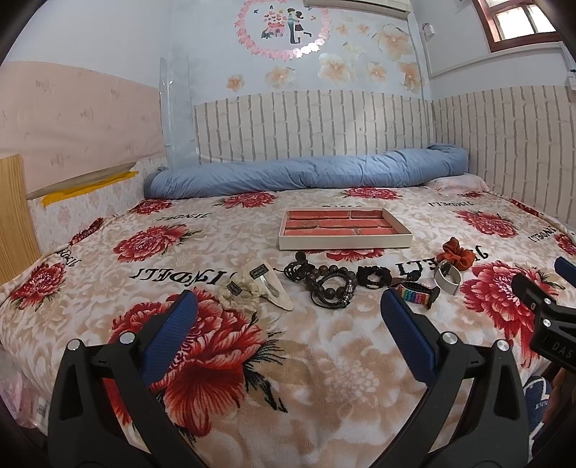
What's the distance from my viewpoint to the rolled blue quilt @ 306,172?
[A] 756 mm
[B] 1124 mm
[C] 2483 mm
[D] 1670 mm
B

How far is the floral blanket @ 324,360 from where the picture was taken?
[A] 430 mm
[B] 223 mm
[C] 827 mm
B

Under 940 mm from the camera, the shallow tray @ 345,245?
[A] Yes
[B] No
A

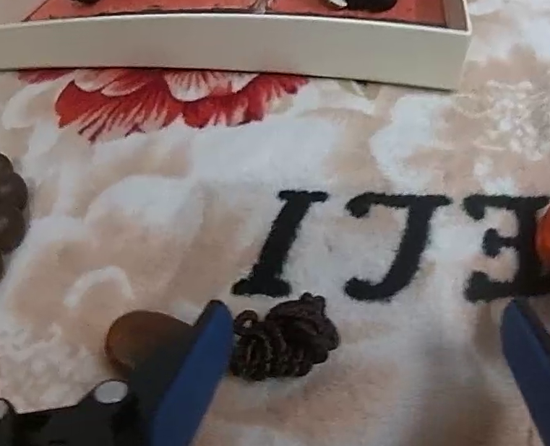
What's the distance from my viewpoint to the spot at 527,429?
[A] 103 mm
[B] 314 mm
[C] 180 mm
A

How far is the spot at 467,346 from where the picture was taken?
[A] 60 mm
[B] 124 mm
B

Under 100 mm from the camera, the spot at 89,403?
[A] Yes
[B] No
A

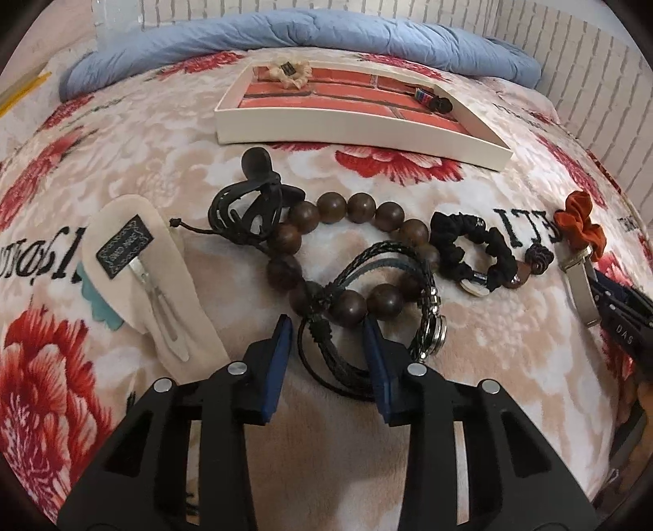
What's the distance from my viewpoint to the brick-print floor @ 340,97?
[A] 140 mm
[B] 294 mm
B

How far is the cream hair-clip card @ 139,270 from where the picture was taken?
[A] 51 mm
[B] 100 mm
B

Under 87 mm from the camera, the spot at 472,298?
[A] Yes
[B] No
B

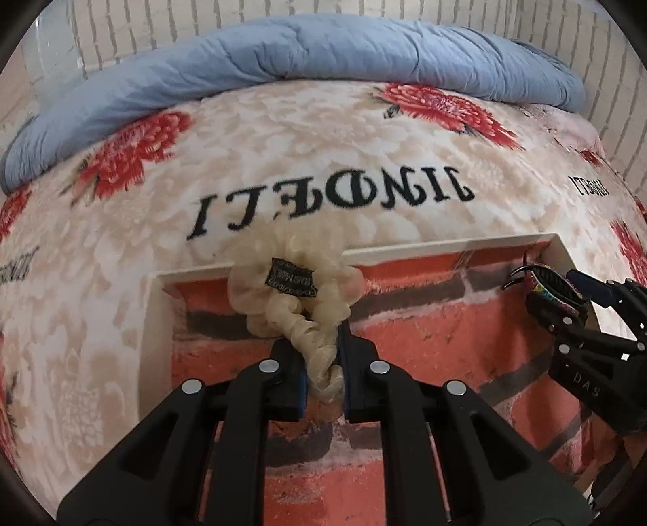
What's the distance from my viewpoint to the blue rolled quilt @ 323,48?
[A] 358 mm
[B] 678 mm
A

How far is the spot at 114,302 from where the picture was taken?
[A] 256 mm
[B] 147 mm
B

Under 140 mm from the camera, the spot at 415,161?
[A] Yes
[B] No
B

